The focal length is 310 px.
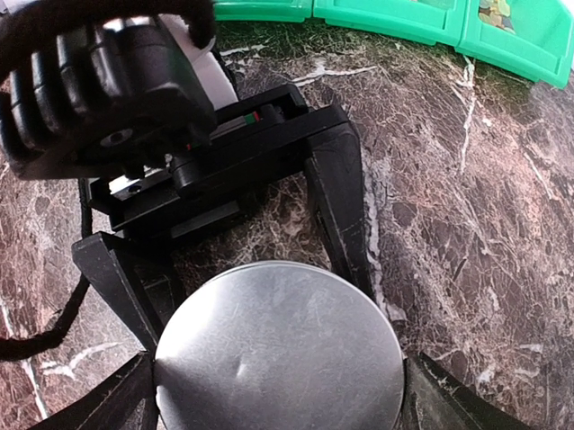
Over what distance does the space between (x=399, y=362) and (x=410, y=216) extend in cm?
11.0

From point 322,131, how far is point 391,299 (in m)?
0.104

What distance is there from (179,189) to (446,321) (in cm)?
15.7

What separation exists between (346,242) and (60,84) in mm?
99

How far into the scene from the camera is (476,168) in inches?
7.42

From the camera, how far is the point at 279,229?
17.6 cm

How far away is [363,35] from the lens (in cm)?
23.6

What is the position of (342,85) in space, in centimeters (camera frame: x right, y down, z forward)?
(4.1, -9.6, 21.3)

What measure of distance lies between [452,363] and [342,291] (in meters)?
0.113

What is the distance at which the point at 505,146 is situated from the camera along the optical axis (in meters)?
0.196

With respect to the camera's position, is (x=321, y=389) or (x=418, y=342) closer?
(x=321, y=389)

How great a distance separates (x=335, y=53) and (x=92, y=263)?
226 mm

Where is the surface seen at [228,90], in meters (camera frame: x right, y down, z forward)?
(-0.026, -0.055, 0.127)

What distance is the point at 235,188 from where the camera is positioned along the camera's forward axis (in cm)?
12.8

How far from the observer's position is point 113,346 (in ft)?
0.498

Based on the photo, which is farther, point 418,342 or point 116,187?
point 418,342

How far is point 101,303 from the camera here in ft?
0.527

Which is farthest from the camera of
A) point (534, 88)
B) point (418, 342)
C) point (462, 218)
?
point (534, 88)

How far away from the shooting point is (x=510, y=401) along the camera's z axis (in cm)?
13.4

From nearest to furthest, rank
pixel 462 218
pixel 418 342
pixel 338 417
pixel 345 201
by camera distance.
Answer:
pixel 338 417
pixel 345 201
pixel 418 342
pixel 462 218

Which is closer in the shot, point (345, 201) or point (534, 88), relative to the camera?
point (345, 201)

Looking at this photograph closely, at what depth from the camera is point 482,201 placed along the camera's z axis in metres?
0.180

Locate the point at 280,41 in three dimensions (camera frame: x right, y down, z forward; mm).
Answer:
(-5, -146, 232)
